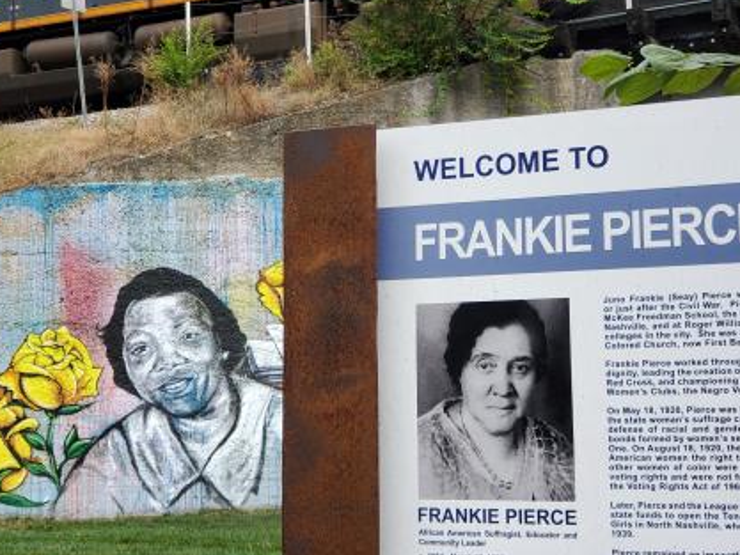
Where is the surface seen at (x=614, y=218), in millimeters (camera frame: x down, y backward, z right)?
(-137, -3180, 571)

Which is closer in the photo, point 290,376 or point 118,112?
point 290,376

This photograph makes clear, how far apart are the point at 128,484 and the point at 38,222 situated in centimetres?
304

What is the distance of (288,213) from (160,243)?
1057 centimetres

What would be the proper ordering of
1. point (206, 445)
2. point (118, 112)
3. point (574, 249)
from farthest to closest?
point (118, 112)
point (206, 445)
point (574, 249)

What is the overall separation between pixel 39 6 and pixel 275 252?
10.5 meters

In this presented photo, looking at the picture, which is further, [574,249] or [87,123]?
[87,123]

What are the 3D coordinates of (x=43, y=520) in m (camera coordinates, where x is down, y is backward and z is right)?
(2.39, -13.45, -3.21)

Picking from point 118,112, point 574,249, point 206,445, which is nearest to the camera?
point 574,249

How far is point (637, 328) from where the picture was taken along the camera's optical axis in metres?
3.10

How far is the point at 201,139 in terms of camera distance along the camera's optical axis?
14.3 m

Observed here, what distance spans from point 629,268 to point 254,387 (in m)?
10.3

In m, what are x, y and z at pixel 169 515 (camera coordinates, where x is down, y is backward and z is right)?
(2.27, -13.11, -1.92)

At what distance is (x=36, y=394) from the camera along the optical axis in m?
13.9

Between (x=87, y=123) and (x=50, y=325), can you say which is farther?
(x=87, y=123)

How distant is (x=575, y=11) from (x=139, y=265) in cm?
625

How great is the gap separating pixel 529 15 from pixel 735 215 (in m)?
12.5

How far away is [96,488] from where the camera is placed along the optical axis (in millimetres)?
13431

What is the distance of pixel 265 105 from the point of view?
15049mm

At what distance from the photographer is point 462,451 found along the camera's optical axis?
10.7 ft

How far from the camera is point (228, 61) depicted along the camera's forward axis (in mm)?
17176

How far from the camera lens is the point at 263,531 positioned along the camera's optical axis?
11.6 metres

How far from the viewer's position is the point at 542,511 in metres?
3.15
